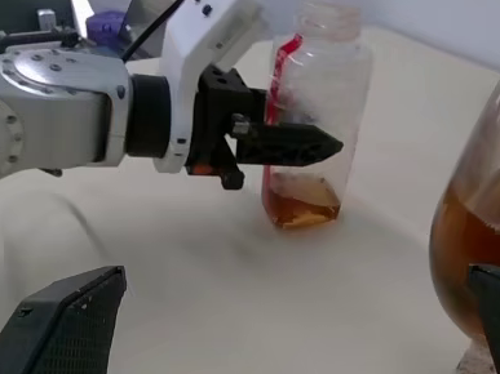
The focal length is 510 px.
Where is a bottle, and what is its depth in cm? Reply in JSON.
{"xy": [322, 72], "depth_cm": 30.3}
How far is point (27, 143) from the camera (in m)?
0.26
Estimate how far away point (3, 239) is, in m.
0.37
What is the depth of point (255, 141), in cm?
30.6
